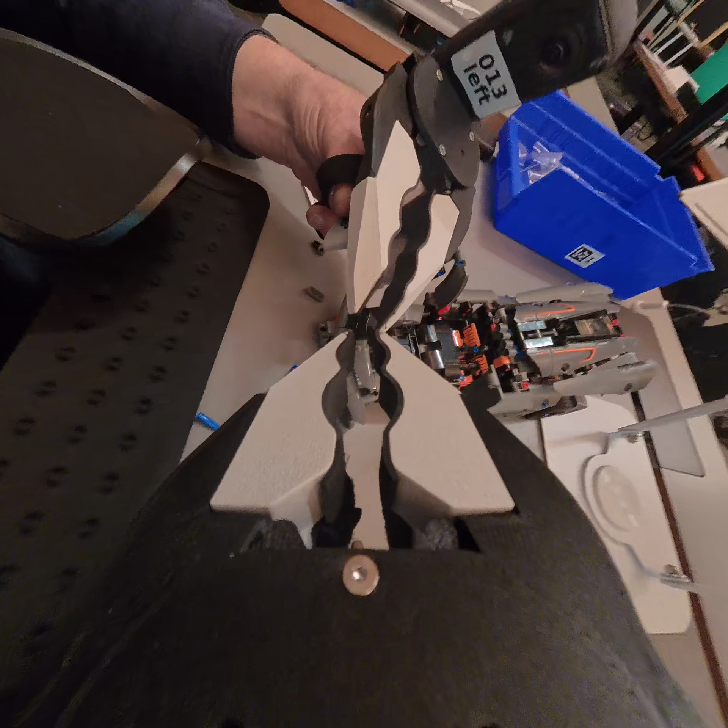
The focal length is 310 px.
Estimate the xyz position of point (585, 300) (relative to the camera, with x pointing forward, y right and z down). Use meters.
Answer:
(0.295, 0.214, -0.062)

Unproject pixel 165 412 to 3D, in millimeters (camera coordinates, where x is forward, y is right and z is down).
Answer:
(189, -123, 30)

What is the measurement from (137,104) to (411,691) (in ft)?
0.91

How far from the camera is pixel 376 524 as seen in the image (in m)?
0.23

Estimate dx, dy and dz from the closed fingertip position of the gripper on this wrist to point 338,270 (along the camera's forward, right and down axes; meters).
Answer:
(0.151, -0.026, -0.078)

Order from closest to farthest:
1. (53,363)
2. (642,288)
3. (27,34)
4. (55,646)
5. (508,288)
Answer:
(55,646) < (53,363) < (27,34) < (508,288) < (642,288)

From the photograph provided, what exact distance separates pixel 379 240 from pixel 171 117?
16.2 centimetres

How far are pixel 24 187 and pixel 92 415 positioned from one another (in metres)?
0.12

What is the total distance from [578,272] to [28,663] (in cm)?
64.3

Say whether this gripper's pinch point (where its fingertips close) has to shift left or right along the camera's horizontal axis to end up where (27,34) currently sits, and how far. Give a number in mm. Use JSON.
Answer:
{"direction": "left", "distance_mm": 233}

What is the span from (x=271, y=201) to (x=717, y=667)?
0.63 meters

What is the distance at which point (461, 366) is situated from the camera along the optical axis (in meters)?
0.26

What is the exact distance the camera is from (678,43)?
196.3 cm

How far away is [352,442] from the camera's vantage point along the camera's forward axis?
0.804 feet

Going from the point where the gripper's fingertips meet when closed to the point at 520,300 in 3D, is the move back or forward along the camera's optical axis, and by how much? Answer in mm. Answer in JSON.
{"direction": "forward", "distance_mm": 133}

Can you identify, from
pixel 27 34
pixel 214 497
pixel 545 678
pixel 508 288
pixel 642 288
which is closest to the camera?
pixel 545 678

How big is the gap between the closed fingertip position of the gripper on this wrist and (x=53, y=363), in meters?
0.18

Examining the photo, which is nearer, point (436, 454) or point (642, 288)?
point (436, 454)

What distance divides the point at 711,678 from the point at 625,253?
469 millimetres

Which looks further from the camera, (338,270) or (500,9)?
(338,270)

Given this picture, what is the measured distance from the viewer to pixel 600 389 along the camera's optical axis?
0.26 metres

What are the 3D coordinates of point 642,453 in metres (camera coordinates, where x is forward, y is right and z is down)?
(0.368, 0.336, 0.108)

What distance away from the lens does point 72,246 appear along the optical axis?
151 millimetres

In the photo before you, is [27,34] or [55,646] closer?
[55,646]

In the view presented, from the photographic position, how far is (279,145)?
0.23 meters

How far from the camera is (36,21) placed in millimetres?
208

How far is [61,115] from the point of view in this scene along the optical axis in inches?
6.18
